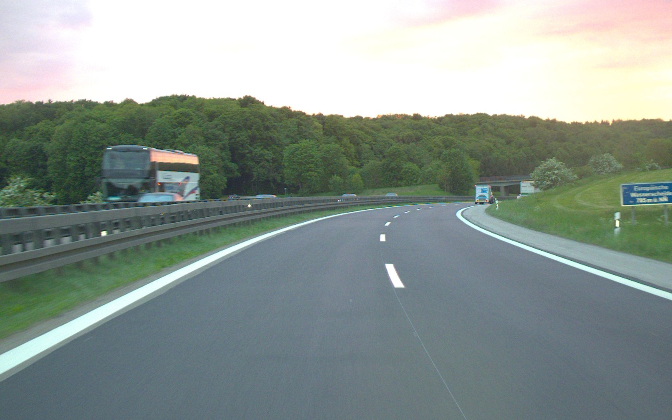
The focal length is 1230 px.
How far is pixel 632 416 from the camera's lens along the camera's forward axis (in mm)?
8534

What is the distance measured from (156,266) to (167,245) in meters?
5.92

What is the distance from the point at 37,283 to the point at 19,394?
766 cm

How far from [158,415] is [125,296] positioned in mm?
9120

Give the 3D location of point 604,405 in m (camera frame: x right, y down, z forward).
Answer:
(1.92, 1.38, 8.80)

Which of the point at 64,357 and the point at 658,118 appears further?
the point at 658,118

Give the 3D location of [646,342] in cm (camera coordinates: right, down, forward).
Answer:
(312, 132, 1241)

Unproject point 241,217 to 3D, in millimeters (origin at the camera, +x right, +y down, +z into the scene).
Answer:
(-2987, 217, 38753)

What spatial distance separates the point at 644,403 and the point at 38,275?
9.99 meters

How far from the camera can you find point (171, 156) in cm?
6553

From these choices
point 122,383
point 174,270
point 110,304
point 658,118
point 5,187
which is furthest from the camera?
point 5,187

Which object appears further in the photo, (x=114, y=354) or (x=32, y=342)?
(x=32, y=342)

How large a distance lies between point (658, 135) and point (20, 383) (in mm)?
33543

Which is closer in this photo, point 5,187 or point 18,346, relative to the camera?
point 18,346

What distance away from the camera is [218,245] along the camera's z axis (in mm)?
30217

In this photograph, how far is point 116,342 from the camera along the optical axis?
12087 mm

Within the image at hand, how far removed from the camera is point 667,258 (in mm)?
27645

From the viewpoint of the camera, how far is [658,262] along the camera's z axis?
26105 mm

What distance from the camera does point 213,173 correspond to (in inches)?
3041

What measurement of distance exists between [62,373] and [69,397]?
3.98ft

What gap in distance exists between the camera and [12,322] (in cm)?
1296

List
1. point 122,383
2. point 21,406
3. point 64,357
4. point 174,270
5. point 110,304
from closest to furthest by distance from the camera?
point 21,406, point 122,383, point 64,357, point 110,304, point 174,270

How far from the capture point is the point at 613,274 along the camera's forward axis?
22561 millimetres
